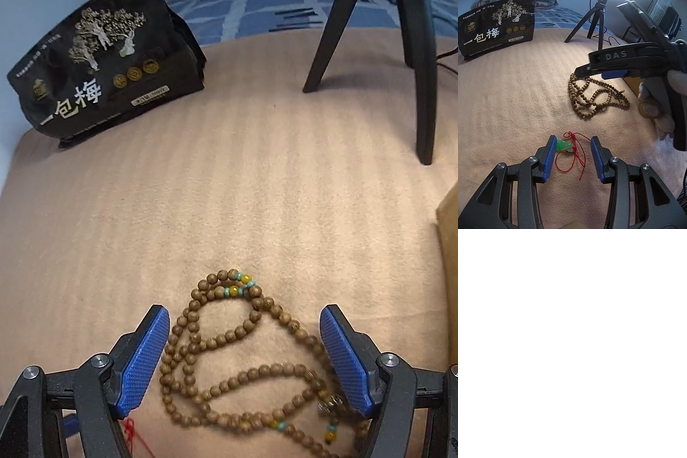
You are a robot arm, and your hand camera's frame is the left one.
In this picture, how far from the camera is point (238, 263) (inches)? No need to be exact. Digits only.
6
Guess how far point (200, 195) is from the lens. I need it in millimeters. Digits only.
186
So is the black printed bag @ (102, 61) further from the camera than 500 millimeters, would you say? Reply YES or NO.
NO.
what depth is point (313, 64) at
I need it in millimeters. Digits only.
181
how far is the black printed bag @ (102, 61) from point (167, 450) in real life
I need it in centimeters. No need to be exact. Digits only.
35
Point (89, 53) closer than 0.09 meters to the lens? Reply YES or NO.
NO.
